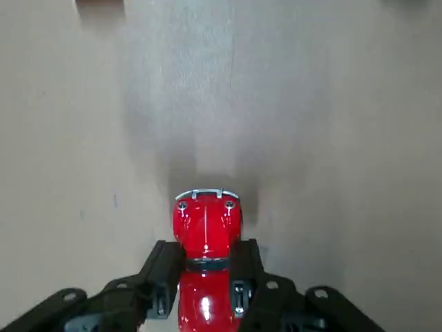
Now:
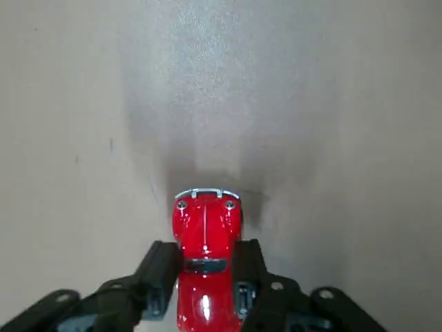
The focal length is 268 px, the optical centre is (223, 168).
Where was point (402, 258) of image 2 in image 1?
[396, 307]
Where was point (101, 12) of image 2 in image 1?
[103, 80]
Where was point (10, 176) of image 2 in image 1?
[13, 233]
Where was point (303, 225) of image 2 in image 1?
[300, 277]
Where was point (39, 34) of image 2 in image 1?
[45, 100]
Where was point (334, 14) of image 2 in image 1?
[325, 81]
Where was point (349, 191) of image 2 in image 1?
[343, 244]
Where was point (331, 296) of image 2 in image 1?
on the gripper
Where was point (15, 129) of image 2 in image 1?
[19, 189]
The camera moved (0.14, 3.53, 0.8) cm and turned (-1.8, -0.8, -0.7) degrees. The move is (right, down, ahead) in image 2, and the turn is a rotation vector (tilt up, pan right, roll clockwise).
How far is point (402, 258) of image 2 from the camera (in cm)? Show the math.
In image 1: (396, 307)
Lens distortion: small
Without the rotation = (396, 307) rotated by (1.8, 0.8, 0.7) degrees = (397, 300)
Shift in y = 300 − 258 = 42 px
Pixels from centre = 300 − 168 = 132 px
Depth = (focal length × move down − pixels from centre × move ahead) / shift = (268 × 3.53 − 132 × 0.8) / 42 = (946.04 − 105.6) / 42 = 840.44 / 42 = 20.0 cm
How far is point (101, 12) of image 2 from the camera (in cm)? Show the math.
In image 1: (103, 80)
Lens distortion: small
Without the rotation = (103, 80) rotated by (1.8, 0.8, 0.7) degrees = (107, 70)
Shift in y = 70 − 12 = 58 px
Pixels from centre = 70 − 168 = -98 px
Depth = (focal length × move down − pixels from centre × move ahead) / shift = (268 × 3.53 − (-98) × 0.8) / 58 = (946.04 − (-78.4)) / 58 = 1024.44 / 58 = 17.7 cm
